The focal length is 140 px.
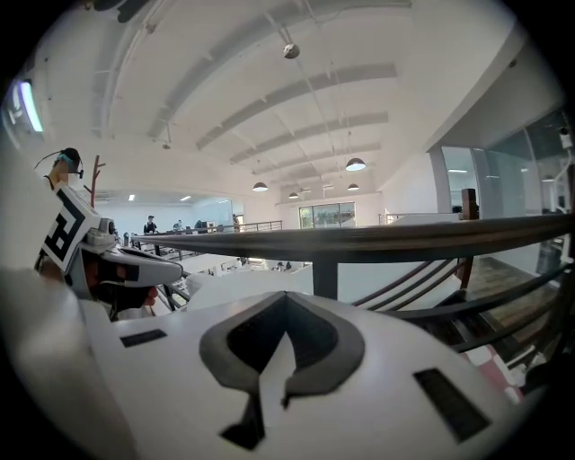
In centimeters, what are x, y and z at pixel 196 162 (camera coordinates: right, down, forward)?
(-310.7, -218.3, 385.2)

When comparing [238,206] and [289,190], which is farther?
[289,190]

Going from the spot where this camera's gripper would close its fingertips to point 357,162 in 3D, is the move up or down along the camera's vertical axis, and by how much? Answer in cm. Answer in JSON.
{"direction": "up", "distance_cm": 167.5}

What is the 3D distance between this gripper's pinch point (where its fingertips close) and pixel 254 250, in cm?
30.2

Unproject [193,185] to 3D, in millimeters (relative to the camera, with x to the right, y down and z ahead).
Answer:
(-3128, -1352, 3887)

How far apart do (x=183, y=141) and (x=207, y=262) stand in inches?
156.46

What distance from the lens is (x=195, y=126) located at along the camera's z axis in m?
2.73

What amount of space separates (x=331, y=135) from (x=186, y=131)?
4.35 m

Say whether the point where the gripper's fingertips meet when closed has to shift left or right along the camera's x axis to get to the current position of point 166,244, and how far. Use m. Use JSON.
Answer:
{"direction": "left", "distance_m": 0.803}

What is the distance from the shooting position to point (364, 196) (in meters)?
5.31

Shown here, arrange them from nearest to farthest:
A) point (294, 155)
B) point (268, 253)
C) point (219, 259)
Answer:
point (268, 253), point (219, 259), point (294, 155)

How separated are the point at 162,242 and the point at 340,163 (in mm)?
6106

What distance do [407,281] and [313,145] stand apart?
484.1cm

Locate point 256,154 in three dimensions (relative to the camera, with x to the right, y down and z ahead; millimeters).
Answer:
(-1123, -2598, 4542)

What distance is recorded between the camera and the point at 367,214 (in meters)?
5.27

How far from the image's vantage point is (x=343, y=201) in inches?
226.32

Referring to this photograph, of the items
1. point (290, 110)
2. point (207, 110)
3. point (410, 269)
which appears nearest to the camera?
point (410, 269)

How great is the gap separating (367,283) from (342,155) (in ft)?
15.65

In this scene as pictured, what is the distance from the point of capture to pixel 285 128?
141.66 inches

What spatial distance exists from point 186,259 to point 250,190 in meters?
3.76

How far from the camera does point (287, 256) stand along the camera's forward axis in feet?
1.15

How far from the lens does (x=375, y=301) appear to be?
1519 mm

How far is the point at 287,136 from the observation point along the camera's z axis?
395.9 centimetres

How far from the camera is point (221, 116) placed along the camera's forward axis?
267.5 centimetres

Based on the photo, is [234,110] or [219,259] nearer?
[234,110]

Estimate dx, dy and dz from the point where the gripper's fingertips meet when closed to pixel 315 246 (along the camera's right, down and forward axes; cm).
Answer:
(7.4, -0.5, 20.3)

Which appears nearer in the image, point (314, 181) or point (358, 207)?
point (358, 207)
